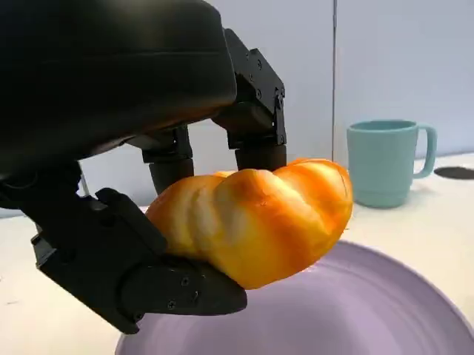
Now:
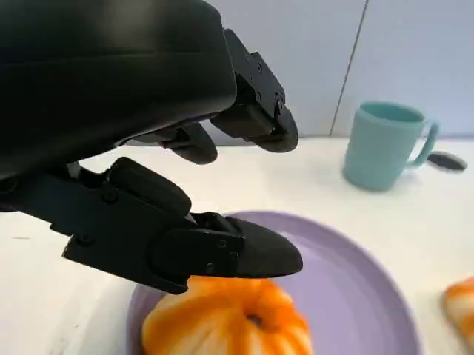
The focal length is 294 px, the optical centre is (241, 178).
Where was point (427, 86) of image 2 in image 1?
[414, 106]
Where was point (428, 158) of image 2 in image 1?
[437, 173]
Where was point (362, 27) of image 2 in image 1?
[336, 63]
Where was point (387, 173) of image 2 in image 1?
[396, 185]
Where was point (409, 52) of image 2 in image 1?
[387, 78]
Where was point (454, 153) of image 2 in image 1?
[463, 164]
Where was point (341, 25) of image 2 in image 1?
[316, 65]
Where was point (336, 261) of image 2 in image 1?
[359, 275]
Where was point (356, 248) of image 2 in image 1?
[378, 255]
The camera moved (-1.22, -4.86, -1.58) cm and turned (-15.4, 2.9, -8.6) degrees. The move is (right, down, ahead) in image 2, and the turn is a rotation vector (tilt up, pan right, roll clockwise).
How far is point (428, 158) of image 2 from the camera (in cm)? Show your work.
Match in image 1: (437, 173)
Lens distortion: small
Without the rotation = (437, 173) rotated by (15.4, -2.9, 8.6) degrees = (426, 122)
Shift in y = 122 - 158 = -36 px
Pixels from centre = 122 - 178 = -56 px
Depth = (focal length × move down - pixels from centre × move ahead) / shift = (294 × (-4.86) - (-56) × (-1.58)) / (-36) = (-1428.84 - 88.48) / (-36) = -1517.32 / (-36) = 42.1 cm
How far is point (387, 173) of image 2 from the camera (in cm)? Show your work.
Match in image 1: (396, 185)
Lens distortion: small
Without the rotation = (396, 185) rotated by (15.4, -2.9, 8.6) degrees = (383, 128)
Shift in y = 128 - 173 = -45 px
Pixels from centre = 128 - 178 = -50 px
Depth = (focal length × move down - pixels from centre × move ahead) / shift = (294 × (-4.86) - (-50) × (-1.58)) / (-45) = (-1428.84 - 79) / (-45) = -1507.84 / (-45) = 33.5 cm
